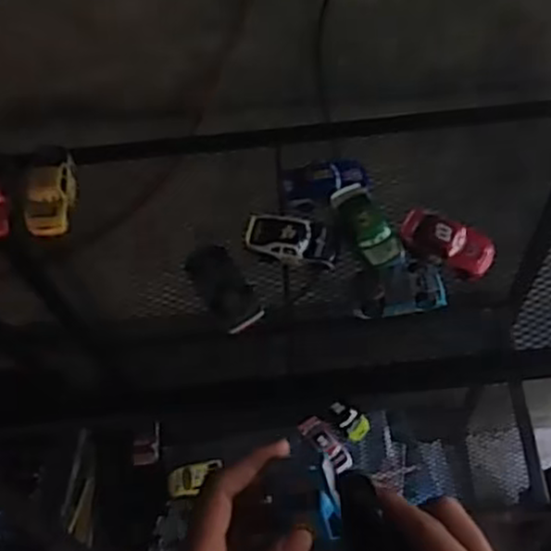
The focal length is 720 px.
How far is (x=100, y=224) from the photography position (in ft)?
2.543

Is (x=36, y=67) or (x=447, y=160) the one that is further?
(x=447, y=160)

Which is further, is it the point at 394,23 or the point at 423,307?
the point at 394,23

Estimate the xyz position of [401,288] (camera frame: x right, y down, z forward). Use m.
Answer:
(0.093, 0.010, 0.523)

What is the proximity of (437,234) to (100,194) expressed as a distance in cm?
36.1

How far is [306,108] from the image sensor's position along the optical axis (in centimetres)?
64.9

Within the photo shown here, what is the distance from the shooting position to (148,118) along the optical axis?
2.127 feet

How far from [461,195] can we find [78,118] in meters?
0.396

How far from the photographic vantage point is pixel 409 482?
115.4 cm

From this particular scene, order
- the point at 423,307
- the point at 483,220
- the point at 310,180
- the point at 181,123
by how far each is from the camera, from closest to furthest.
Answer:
the point at 423,307 → the point at 310,180 → the point at 181,123 → the point at 483,220

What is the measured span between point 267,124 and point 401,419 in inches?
28.12

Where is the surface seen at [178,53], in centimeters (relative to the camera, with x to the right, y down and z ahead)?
(-7.5, -17.2, 58.8)

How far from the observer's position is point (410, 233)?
1.795ft

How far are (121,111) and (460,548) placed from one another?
463 millimetres

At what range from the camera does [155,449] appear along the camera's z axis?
880mm

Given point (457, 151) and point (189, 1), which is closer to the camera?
point (189, 1)

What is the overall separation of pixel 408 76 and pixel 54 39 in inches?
11.23

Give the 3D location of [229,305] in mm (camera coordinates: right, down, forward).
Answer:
(-34, 23, 537)

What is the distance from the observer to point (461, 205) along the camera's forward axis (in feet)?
2.592

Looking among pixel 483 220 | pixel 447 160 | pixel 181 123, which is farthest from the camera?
pixel 483 220

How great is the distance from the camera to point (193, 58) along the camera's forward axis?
1.940 ft

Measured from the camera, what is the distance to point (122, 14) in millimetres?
561

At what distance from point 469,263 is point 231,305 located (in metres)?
0.181
